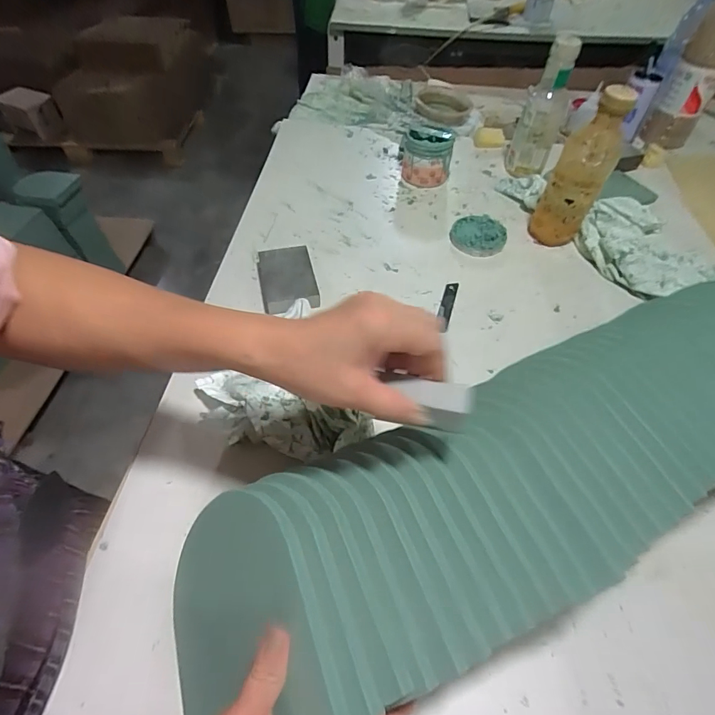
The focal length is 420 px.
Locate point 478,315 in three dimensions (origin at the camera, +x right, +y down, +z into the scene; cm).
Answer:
(16.2, -5.7, 56.9)

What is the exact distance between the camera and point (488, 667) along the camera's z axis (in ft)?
1.122

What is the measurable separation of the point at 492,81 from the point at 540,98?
0.412 metres

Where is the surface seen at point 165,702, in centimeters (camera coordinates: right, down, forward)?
(-14.3, 25.7, 31.7)

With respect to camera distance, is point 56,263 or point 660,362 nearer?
point 56,263

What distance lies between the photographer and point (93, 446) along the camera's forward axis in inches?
62.65

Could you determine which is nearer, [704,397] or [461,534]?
[461,534]

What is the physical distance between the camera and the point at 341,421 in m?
0.421

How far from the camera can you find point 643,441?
342mm

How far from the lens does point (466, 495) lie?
319 millimetres

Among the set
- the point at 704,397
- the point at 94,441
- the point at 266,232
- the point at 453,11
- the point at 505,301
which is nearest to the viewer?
the point at 704,397

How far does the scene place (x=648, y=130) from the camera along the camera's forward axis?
91.0 cm

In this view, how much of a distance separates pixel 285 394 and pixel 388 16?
1471mm

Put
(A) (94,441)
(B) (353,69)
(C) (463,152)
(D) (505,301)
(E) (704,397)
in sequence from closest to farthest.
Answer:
(E) (704,397)
(D) (505,301)
(C) (463,152)
(B) (353,69)
(A) (94,441)

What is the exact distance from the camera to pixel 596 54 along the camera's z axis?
1222 mm

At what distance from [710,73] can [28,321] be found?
3.679 feet

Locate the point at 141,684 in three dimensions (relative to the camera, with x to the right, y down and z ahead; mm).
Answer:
(-165, 249, 324)

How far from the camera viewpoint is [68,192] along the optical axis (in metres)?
1.336

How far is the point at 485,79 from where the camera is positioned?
1.023 meters

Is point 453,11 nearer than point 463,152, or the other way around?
point 463,152

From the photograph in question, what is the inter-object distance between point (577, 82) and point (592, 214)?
57.1 cm

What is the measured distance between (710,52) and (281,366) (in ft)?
3.444

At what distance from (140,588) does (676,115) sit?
119.0 centimetres
